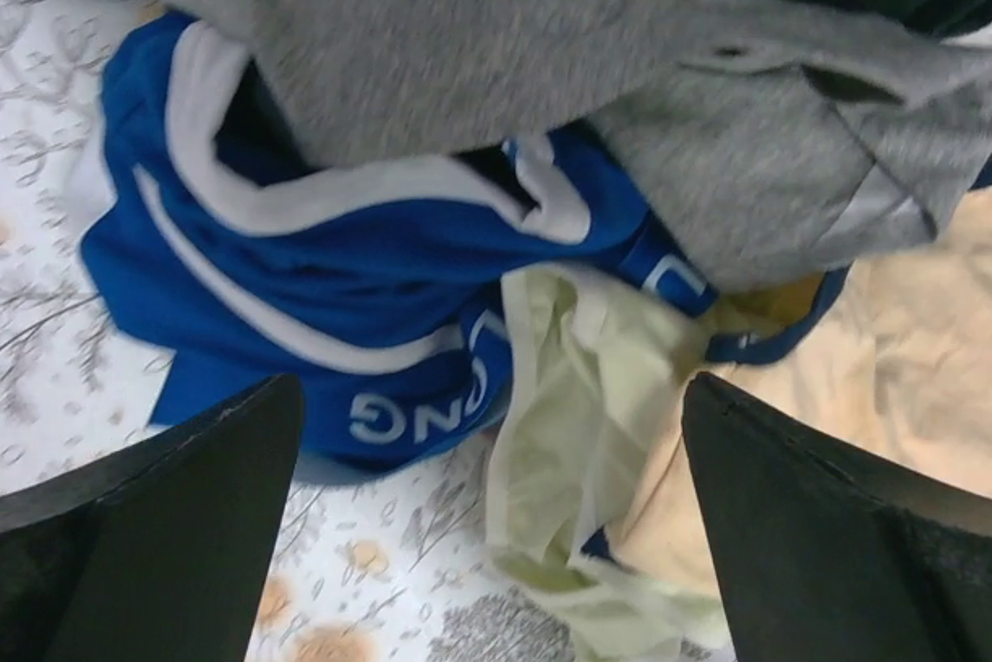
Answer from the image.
What is the remaining forward travel for the fingers to reach the pale green garment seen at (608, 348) in centimeters?
Answer:
3.0 cm.
how far left-right is the pale green garment relative to the hand
Use centimeters.
Answer:
Right by 3.2 cm.
